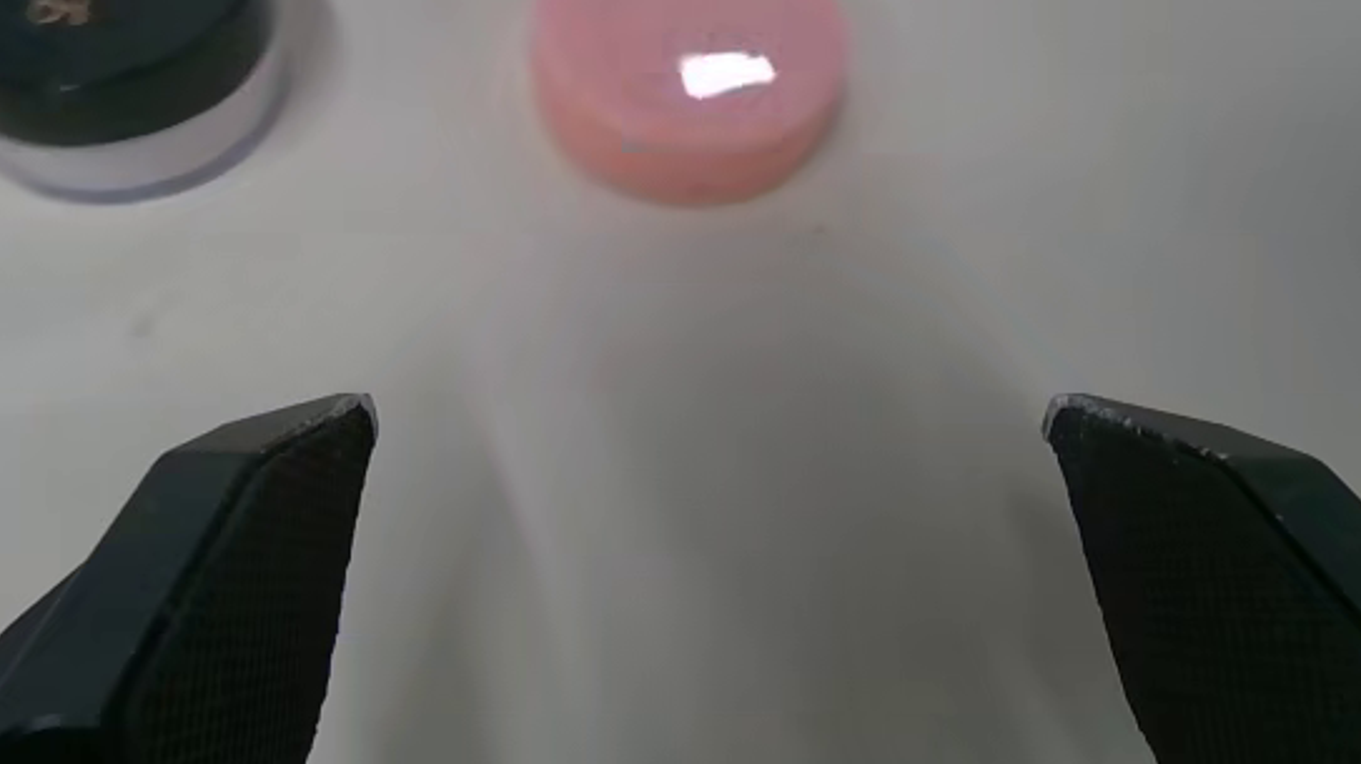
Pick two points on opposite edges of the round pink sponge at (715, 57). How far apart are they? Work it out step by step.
Physical span ≈ 5.7 cm
Edge pixels: (532, 57), (845, 57)
Apparent span = 845 − 532 = 313 px
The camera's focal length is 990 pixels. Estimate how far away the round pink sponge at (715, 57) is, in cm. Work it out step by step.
Depth = focal length × physical span ÷ apparent span = 990 × 5.7 ÷ 313 = 18.0 cm
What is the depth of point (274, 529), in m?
0.074
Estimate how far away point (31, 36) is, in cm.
14.0
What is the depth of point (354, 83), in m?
0.188
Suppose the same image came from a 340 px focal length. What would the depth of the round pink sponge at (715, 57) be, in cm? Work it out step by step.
Depth = focal length × physical span ÷ apparent span = 340 × 5.7 ÷ 313 = 6.2 cm
